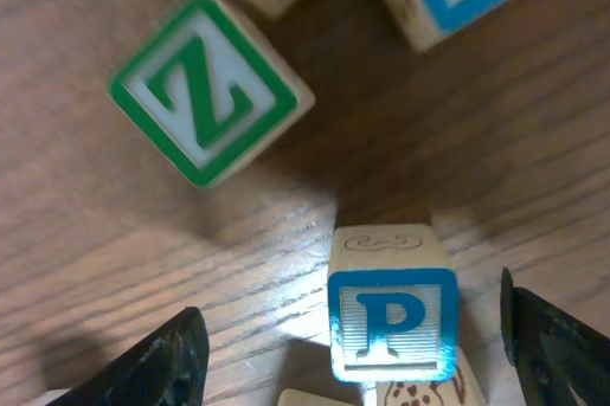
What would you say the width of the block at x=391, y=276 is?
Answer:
Approximately 1.2 in.
